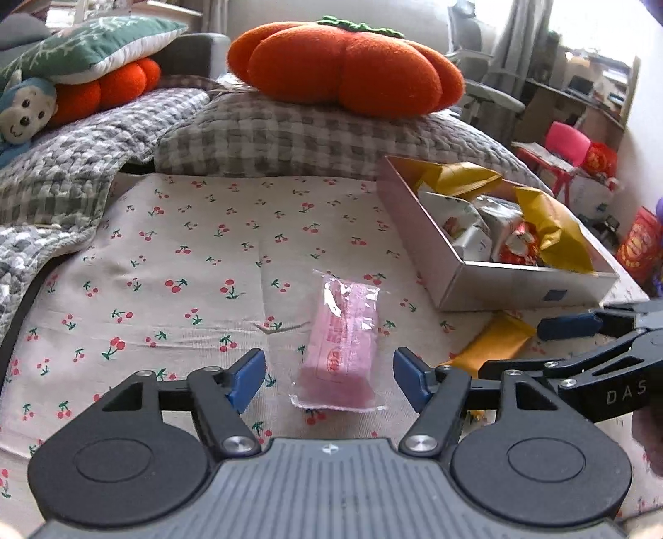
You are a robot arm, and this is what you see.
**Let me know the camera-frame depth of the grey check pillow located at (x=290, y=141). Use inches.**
13.0 inches

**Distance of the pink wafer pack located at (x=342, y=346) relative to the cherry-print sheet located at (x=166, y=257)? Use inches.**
6.5 inches

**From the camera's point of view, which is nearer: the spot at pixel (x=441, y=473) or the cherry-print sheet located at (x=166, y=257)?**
The spot at pixel (x=441, y=473)

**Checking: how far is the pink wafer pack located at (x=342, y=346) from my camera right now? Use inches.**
6.0 inches

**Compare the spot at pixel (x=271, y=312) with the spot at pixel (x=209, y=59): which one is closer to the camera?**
The spot at pixel (x=271, y=312)

